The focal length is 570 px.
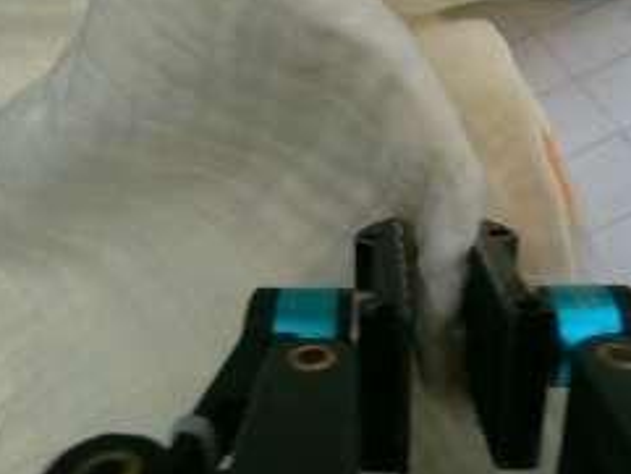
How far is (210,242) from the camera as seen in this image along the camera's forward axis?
4.91 inches

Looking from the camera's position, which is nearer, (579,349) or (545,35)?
(579,349)

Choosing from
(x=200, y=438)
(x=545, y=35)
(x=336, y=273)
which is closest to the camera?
(x=200, y=438)

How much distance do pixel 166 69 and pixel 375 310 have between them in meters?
0.07

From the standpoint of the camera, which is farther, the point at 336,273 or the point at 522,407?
the point at 336,273

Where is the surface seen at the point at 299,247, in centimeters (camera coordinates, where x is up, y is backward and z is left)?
(-0.2, -11.6, 0.3)

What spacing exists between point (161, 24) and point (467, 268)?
7.3 cm

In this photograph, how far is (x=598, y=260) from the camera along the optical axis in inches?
4.47

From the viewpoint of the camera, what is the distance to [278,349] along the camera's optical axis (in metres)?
0.07

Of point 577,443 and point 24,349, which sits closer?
point 577,443

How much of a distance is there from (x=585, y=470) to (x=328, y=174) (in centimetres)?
7.4

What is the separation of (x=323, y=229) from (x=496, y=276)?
44 millimetres

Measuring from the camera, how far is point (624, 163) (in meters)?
0.12

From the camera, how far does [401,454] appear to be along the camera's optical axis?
2.98 inches

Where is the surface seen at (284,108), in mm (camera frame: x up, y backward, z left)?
(25, -115, 6)

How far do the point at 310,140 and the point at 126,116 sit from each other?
3.9 cm

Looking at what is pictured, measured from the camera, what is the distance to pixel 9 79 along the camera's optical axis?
183mm

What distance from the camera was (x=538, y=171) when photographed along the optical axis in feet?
0.36

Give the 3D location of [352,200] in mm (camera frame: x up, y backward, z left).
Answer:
(7, -113, -8)

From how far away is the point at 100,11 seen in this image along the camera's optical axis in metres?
0.12

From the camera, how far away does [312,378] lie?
63 mm

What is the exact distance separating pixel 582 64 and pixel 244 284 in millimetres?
102

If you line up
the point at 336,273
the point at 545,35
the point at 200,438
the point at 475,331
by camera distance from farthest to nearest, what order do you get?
the point at 545,35, the point at 336,273, the point at 475,331, the point at 200,438
